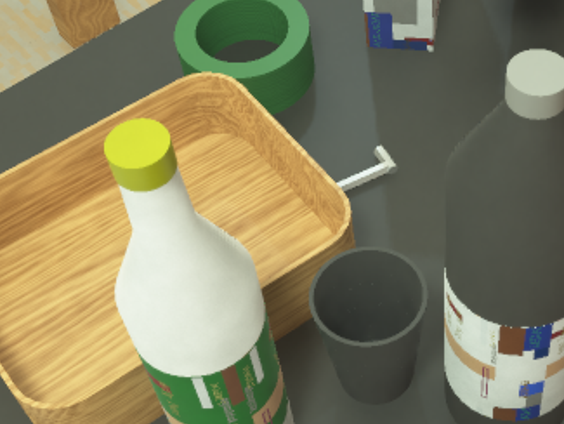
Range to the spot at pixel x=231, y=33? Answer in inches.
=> 38.6 inches
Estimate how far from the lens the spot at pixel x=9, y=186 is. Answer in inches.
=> 33.1 inches
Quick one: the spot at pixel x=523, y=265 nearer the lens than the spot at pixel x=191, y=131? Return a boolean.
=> true
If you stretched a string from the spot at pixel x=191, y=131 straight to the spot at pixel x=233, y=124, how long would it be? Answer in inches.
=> 1.3 inches
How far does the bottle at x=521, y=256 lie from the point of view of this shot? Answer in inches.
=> 21.7 inches
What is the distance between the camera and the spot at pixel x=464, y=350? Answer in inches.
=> 25.8 inches
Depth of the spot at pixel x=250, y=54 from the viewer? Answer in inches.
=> 38.6 inches
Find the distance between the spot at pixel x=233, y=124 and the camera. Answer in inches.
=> 35.8 inches
